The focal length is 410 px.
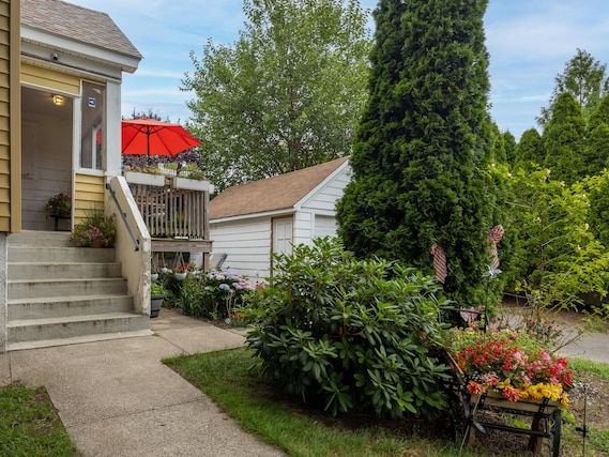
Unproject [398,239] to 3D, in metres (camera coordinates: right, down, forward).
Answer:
(1.02, 0.12, 4.38)

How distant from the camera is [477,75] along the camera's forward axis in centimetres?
463

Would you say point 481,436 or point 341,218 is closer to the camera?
point 481,436

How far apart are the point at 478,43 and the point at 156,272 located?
20.2ft

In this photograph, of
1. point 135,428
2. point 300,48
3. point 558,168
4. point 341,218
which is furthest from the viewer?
point 300,48

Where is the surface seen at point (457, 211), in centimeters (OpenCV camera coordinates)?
(159, -18, 420)

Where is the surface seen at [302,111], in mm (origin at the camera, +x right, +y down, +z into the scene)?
(-85, -4787, 16627)

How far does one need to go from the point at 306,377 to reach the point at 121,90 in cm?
611

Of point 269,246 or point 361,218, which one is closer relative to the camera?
point 361,218

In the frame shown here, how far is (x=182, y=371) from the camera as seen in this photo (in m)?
3.54

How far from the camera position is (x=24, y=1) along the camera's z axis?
6.80m

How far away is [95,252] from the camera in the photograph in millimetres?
5904

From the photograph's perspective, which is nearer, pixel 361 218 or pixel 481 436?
pixel 481 436

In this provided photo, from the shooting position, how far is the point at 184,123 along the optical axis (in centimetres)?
1937

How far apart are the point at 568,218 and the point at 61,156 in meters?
9.35

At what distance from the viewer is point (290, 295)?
119 inches

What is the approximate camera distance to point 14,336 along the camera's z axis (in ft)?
13.5

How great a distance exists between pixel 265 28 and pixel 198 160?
21.9ft

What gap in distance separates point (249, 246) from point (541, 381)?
937 centimetres

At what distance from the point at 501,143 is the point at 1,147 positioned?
5867 millimetres

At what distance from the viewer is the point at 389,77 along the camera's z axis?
486 centimetres

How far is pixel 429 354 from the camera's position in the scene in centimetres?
293

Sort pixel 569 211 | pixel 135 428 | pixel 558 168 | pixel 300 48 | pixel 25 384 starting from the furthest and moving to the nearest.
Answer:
pixel 300 48, pixel 558 168, pixel 569 211, pixel 25 384, pixel 135 428
